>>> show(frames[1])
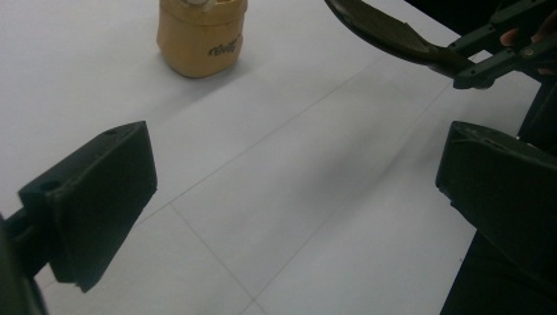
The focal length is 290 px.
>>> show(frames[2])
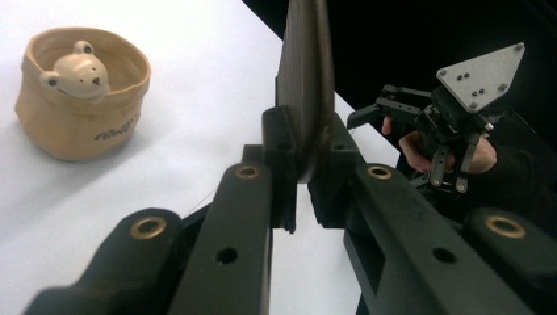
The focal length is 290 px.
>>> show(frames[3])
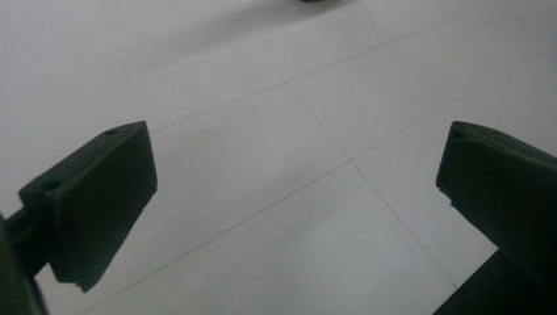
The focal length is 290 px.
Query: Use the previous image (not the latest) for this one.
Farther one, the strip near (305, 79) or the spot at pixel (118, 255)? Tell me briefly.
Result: The strip near (305, 79).
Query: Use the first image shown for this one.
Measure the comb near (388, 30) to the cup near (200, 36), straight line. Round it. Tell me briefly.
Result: Around 0.16 meters, point to point.
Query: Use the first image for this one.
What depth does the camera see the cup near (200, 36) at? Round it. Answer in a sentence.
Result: I'd estimate 0.25 meters.
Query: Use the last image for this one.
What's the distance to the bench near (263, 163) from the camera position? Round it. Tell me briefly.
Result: Somewhere near 0.21 meters.
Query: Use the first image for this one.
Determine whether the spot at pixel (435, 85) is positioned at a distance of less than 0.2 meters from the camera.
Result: No
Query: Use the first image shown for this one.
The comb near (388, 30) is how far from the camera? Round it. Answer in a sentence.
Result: The depth is 0.18 meters.
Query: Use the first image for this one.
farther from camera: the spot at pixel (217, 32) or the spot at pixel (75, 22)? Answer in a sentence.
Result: The spot at pixel (75, 22), it's more distant.
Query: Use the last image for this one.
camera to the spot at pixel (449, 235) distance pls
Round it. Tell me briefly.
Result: About 0.20 meters.
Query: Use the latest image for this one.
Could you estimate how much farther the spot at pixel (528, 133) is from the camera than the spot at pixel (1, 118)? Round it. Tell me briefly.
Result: Roughly 0.06 meters farther from the camera.
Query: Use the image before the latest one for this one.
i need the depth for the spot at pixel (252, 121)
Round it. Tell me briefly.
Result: Somewhere near 0.39 meters.
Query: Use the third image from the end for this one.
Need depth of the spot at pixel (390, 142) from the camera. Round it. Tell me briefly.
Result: Close to 0.31 meters.
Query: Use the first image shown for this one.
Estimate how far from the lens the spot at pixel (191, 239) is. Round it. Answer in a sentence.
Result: I'd say 0.20 meters.
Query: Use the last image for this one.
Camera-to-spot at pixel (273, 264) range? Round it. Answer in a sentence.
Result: I'd say 0.17 meters.
